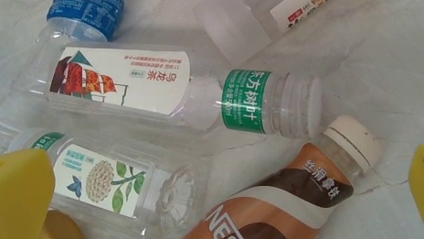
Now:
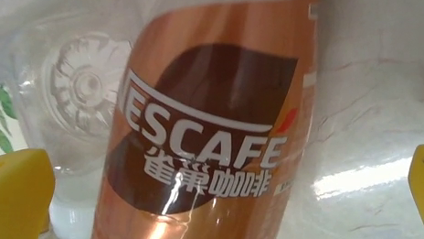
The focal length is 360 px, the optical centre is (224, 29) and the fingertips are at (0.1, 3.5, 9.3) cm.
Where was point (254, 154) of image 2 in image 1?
out of view
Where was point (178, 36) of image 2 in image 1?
[259, 213]
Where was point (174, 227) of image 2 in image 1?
out of view
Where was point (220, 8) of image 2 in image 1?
[281, 212]
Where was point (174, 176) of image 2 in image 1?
out of view
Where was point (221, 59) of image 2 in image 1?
[272, 235]
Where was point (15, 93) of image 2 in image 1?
[147, 181]
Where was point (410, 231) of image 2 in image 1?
out of view
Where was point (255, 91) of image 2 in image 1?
out of view
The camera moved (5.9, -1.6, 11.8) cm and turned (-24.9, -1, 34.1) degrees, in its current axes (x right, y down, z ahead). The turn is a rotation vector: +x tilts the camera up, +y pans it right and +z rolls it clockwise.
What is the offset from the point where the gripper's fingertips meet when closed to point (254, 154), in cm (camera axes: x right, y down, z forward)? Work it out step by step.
Same point in image 1: out of view, so can't triangulate
Depth ≈ 8.6 cm
Right of the camera = (x − centre x) × depth ÷ focal length = (254 − 224) × 8.6 ÷ 360 = 0.7 cm
Down from the camera = (y − centre y) × depth ÷ focal length = (154 − 29) × 8.6 ÷ 360 = 3.0 cm
Offset = (right, down, depth) − fingertips = (0.7, 3.0, 8.6) − (0.1, 3.5, 9.3) = (0.6, -0.5, -0.7) cm
Between the fingers? yes
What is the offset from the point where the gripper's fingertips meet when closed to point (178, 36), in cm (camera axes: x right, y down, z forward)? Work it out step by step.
Same point in image 1: (259, 213)
Lens distortion: small
Corrected for the turn = (259, 213) rotated by (24.9, 1, -34.1) degrees = (307, 4)
Parallax in x = 307 − 178 = 129 px
Pixels from centre = 307 − 224 = 83 px
Depth = (focal length × move right − pixels from centre × move ahead) ÷ parallax = (360 × 5.9 − 83 × 11.8) ÷ 129 = (2124 − 979.4) ÷ 129 = 1144.6 ÷ 129 = 8.9 cm
Right of the camera = (x − centre x) × depth ÷ focal length = (178 − 224) × 8.9 ÷ 360 = -1.1 cm
Down from the camera = (y − centre y) × depth ÷ focal length = (36 − 29) × 8.9 ÷ 360 = 0.2 cm
Offset = (right, down, depth) − fingertips = (-1.1, 0.2, 8.9) − (0.1, 3.5, 9.3) = (-1.2, -3.3, -0.4) cm
Between the fingers? no
